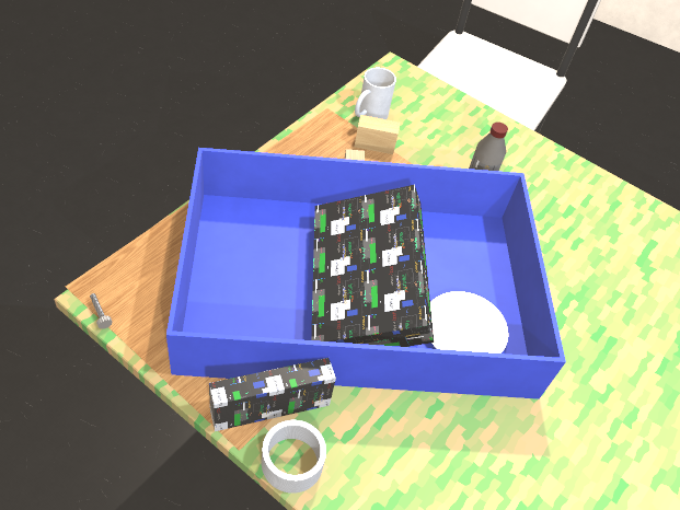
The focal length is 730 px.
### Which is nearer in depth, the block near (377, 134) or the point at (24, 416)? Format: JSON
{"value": "block near (377, 134)"}

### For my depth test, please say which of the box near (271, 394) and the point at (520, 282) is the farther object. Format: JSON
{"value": "point at (520, 282)"}

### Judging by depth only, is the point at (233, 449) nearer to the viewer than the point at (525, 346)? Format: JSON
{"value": true}

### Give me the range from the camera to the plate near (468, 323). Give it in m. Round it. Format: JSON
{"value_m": 1.3}

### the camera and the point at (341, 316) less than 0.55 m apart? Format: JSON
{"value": false}

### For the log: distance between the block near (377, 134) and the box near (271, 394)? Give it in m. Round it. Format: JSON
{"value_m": 0.7}

